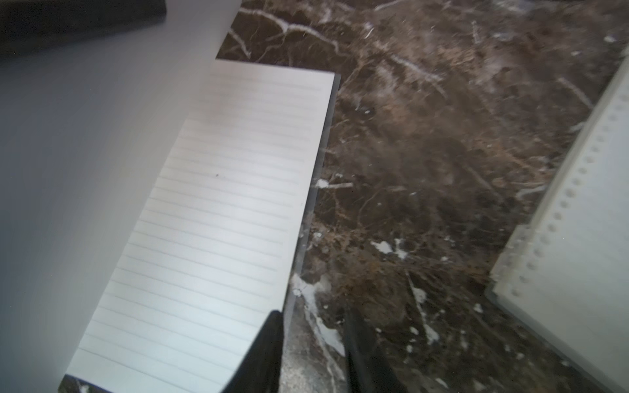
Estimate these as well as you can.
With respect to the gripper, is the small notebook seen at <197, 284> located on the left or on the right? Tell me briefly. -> Going by the photo, left.
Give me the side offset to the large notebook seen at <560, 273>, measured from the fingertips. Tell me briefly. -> Looks like 16.2 cm right.
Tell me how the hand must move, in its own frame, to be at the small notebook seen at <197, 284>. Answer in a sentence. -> Shift 8.6 cm left, 4.0 cm down and 5.4 cm forward.
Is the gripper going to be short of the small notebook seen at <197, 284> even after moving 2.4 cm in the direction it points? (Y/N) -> Y
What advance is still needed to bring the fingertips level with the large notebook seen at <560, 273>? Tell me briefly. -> About 4.6 cm.
